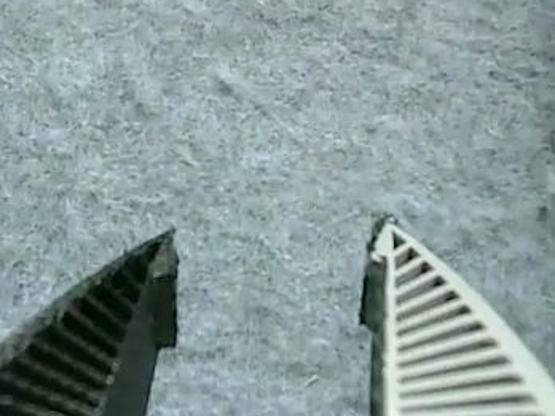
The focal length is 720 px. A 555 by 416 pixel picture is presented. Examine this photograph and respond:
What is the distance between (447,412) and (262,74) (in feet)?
0.44

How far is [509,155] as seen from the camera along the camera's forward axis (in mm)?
198

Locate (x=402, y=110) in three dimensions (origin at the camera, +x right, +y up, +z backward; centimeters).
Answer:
(3.5, 2.7, -20.2)

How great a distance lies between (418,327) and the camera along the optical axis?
105 mm

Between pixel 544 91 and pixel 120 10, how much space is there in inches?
4.90

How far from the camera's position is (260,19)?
0.21 m

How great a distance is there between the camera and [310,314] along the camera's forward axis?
0.19 m

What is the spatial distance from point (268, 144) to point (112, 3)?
6.7 cm

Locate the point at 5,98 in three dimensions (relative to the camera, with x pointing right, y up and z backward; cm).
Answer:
(-8.0, 3.2, -20.5)

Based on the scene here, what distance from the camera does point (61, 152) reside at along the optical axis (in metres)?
0.20

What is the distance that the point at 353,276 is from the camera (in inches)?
7.44

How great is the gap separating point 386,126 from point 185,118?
5.6 centimetres

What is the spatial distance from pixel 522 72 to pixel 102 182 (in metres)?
0.12

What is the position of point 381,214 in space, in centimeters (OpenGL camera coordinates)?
(2.7, -0.2, -19.3)

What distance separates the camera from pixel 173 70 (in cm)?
20.6

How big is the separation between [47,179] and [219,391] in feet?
0.24

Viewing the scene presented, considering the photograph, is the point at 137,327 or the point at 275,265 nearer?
the point at 137,327

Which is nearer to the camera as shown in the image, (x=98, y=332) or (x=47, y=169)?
(x=98, y=332)

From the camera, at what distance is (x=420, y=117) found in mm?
202

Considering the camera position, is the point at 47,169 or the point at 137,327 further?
the point at 47,169

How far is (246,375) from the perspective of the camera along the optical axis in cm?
18.2
